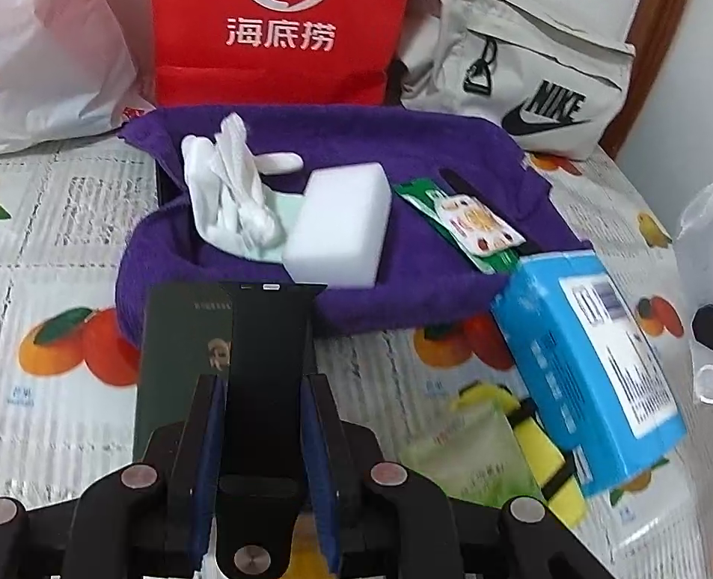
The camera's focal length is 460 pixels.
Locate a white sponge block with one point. 340,224
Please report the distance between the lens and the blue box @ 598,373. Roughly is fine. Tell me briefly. The blue box @ 598,373 has a depth from the camera of 25 cm.
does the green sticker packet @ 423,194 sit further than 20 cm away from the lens yes
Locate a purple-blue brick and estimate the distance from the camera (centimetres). The camera can't see the purple-blue brick from here.
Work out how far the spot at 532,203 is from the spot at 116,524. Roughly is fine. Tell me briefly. A string stretched from the spot at 532,203 to the spot at 116,524 would measure 41 cm.
